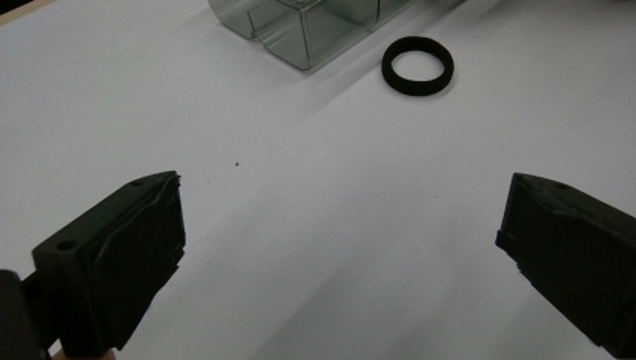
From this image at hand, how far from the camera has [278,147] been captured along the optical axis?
17.8 cm

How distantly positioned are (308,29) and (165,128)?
0.10 m

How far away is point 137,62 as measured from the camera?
0.804 feet

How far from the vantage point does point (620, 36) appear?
19.3 centimetres

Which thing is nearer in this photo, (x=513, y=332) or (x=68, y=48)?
(x=513, y=332)

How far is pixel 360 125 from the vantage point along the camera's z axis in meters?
0.18

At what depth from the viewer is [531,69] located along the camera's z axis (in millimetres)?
187

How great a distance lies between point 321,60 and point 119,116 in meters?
0.14

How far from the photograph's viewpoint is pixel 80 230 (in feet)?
0.20

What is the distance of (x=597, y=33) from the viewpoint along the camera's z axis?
0.646 ft

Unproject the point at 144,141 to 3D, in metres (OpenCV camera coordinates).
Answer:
(-0.104, -0.023, 0.194)

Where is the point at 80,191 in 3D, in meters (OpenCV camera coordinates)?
(-0.132, 0.006, 0.179)

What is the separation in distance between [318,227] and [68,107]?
203mm

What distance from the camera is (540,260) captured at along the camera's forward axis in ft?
0.24

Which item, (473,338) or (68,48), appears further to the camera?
(68,48)

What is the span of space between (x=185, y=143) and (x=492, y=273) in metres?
0.17

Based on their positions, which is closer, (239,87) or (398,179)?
(398,179)
